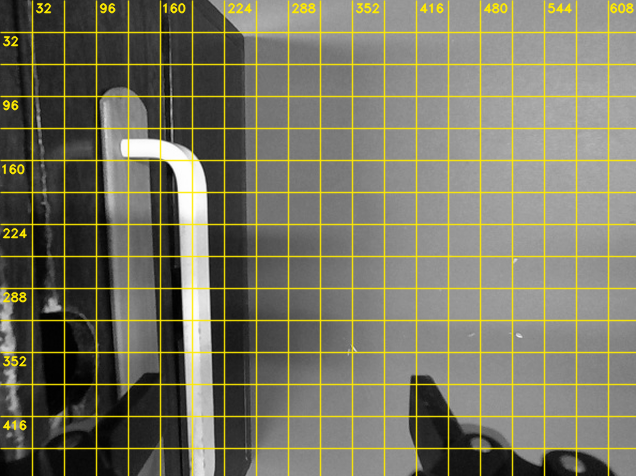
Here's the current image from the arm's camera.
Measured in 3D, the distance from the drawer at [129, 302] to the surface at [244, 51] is 22 cm.
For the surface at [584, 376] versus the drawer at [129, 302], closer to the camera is the drawer at [129, 302].
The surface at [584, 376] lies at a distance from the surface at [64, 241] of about 33 cm.
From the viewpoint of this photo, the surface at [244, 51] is 31 cm away.
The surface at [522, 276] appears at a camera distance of 29 cm.
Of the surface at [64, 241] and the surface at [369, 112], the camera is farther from the surface at [369, 112].
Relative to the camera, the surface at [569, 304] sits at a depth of 29 cm.
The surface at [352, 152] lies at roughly 31 cm from the camera.
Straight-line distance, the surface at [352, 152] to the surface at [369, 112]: 3 cm.
